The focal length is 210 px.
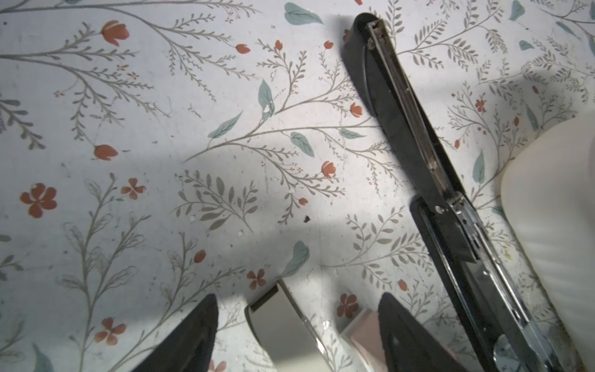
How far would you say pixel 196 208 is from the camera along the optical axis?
0.135 meters

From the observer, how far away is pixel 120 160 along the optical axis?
0.128 m

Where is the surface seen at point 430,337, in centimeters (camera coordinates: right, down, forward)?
(4.4, 4.7, 6.9)

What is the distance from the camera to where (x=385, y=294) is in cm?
9.5

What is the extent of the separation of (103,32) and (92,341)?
174 millimetres

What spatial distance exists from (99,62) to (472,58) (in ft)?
1.031

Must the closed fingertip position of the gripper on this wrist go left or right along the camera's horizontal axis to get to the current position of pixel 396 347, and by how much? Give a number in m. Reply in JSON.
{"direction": "right", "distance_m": 0.039}

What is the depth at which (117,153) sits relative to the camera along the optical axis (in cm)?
12.9

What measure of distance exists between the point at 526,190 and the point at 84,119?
0.324m

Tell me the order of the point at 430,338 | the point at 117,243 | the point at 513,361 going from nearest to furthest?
the point at 430,338, the point at 117,243, the point at 513,361

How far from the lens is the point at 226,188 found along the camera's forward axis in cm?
14.1

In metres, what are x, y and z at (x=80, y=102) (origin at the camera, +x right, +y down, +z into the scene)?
(-0.132, -0.048, 0.127)

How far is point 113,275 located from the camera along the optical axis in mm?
121

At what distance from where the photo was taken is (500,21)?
22.6 centimetres

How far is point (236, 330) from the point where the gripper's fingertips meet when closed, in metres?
0.065

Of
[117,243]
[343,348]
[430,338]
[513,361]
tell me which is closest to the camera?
[430,338]

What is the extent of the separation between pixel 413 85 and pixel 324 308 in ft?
0.626

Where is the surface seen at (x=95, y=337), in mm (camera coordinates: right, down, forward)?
(-113, 79, 116)

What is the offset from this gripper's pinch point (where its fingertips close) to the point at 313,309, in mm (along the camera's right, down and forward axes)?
(12, 29, 51)

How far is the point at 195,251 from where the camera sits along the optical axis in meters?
0.132

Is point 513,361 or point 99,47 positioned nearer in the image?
point 99,47

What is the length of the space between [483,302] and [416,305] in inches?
1.92

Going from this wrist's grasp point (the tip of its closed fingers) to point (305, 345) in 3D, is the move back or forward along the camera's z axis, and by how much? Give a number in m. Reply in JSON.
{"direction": "forward", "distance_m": 0.019}

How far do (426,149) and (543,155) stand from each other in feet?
0.354

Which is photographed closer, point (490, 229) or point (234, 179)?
point (234, 179)

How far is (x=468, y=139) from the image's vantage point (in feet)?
0.643

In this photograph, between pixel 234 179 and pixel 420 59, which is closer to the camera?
pixel 234 179
